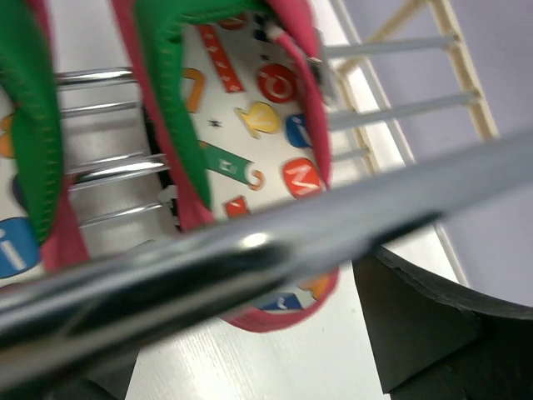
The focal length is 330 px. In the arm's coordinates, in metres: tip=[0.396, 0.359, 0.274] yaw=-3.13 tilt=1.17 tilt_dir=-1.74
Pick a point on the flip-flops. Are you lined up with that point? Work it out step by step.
Flip-flops: at (250, 108)
Going straight down, the gripper lands at: (256, 244)
Offset right in the image ≈ -0.001 m
Offset up in the image ≈ 0.073 m
Image right, in the arm's axes = (cos(yaw), sin(yaw)) = (cos(-3.13), sin(-3.13)) = (-1.000, -0.012)
Image up, in the arm's axes = (-sin(yaw), cos(yaw)) = (0.012, -1.000)
Move = offset right × image right + offset up × image up = -0.001 × (-1.000, -0.012) + 0.073 × (0.012, -1.000) = (0.002, -0.073) m
New position = tip + move = (0.396, 0.359) + (0.002, -0.073) = (0.398, 0.286) m
Distance to move = √(0.002² + (-0.073)²) = 0.073 m
Lined up (within 0.02 m)? 0.073 ≥ 0.02, so no
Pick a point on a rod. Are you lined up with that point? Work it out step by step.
Rod: at (250, 258)
Going straight down, the gripper lands at: (256, 244)
Offset right in the image ≈ -0.016 m
Offset up in the image ≈ -0.011 m
Image right, in the arm's axes = (cos(yaw), sin(yaw)) = (cos(-3.13), sin(-3.13)) = (-1.000, -0.012)
Image up, in the arm's axes = (-sin(yaw), cos(yaw)) = (0.012, -1.000)
Move = offset right × image right + offset up × image up = -0.016 × (-1.000, -0.012) + (-0.011) × (0.012, -1.000) = (0.016, 0.011) m
New position = tip + move = (0.396, 0.359) + (0.016, 0.011) = (0.412, 0.370) m
Distance to move = √(0.016² + 0.011²) = 0.019 m
Lined up (within 0.02 m)? 0.019 < 0.02, so yes
